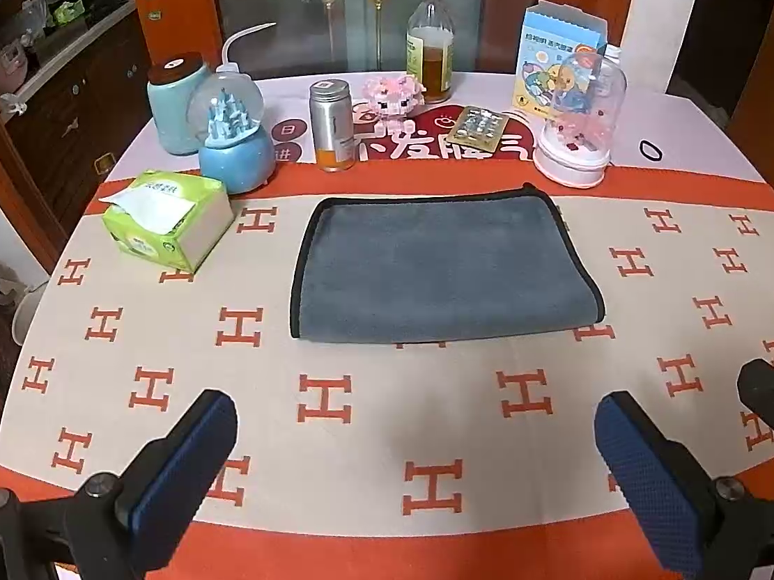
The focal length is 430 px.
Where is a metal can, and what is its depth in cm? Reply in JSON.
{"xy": [331, 126], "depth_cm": 49.6}
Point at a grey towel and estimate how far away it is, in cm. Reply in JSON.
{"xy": [445, 265], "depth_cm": 43.3}
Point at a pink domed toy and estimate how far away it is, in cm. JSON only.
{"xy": [577, 129], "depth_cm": 49.6}
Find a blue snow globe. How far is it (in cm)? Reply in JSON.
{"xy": [232, 136], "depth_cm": 46.9}
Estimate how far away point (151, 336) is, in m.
0.380
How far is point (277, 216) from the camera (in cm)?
49.1
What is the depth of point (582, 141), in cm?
52.0
